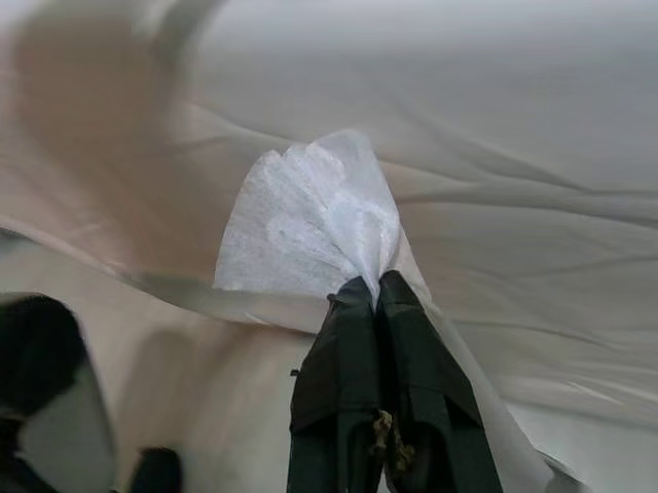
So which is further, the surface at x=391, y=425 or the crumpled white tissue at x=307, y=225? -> the crumpled white tissue at x=307, y=225
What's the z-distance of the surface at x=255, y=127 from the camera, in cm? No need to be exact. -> 17 cm
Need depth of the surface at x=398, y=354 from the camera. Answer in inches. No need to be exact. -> 3 in
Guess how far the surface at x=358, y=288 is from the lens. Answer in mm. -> 100 mm
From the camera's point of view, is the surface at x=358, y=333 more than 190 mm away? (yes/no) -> no
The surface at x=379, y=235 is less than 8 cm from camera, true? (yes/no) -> no
